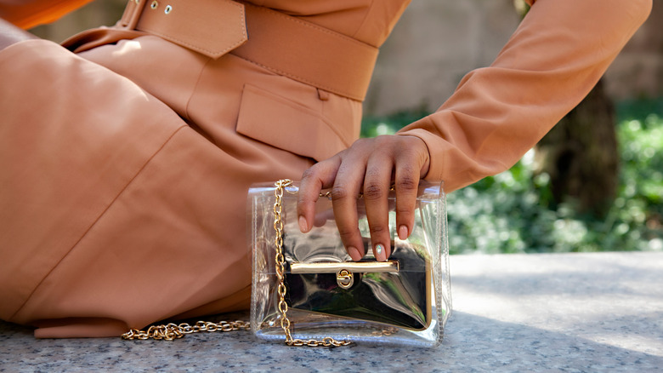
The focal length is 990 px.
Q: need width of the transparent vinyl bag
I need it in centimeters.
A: Approximately 18.0 centimetres.
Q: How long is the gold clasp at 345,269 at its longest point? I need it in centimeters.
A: Approximately 9.8 centimetres.
